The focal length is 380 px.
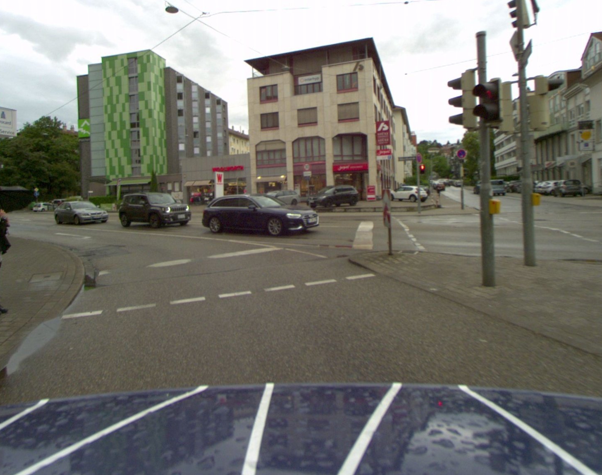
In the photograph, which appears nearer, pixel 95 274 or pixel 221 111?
pixel 95 274

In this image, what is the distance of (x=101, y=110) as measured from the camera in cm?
5239

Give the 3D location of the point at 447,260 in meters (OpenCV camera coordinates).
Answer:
(3.15, 0.45, 8.68)

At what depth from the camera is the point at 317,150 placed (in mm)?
39137

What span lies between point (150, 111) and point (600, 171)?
52.3 metres

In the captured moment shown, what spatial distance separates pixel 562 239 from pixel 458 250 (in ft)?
10.4

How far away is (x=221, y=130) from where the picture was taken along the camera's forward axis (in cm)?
7108

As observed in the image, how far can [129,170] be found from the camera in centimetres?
5211

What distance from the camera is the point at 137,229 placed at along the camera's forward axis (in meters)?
17.3

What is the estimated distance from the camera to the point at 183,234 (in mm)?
14593

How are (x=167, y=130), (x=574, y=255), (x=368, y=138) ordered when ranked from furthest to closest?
1. (x=167, y=130)
2. (x=368, y=138)
3. (x=574, y=255)

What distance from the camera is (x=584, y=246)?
965cm

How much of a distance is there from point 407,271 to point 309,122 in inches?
1334

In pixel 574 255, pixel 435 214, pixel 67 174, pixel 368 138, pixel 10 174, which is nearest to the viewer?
pixel 574 255

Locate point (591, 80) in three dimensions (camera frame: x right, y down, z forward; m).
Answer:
(26.50, -14.57, 35.62)

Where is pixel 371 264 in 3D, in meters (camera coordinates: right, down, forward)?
(1.37, 0.52, 7.86)

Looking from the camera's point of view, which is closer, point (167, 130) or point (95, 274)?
point (95, 274)

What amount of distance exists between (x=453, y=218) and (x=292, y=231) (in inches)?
453

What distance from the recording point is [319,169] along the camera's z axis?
38.9 m

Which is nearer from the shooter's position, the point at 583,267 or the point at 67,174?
the point at 583,267

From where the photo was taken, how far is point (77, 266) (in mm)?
8813

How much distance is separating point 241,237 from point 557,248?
29.2 ft

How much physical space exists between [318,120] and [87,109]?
39685 mm
